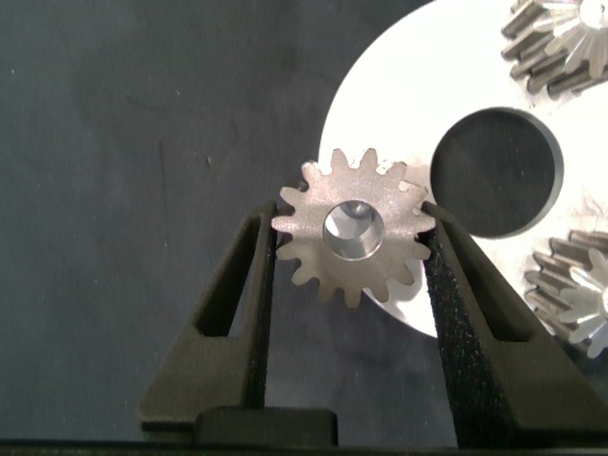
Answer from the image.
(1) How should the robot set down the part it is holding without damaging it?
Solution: Lower it slowly and keep it level so its teeth don't knock against anything, then open the fingers gently.
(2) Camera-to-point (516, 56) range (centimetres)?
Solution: ~15.6 cm
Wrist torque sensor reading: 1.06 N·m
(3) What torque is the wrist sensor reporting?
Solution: The wrist sensor is reporting 1.06 N·m.
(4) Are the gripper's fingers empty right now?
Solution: No, something is held between them.
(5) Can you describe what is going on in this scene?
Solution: A black two-fingered gripper is holding a metal gear with a hole through its middle. Below it, a pale round plate with a large central hole lies on a dark surface. Two more metal gears are partly visible on the plate at the right side of the view.
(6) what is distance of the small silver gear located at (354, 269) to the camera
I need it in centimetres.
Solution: ~10.6 cm
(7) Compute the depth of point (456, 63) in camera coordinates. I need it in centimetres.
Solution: ~15.9 cm
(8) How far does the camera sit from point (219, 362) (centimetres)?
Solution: ~7.2 cm
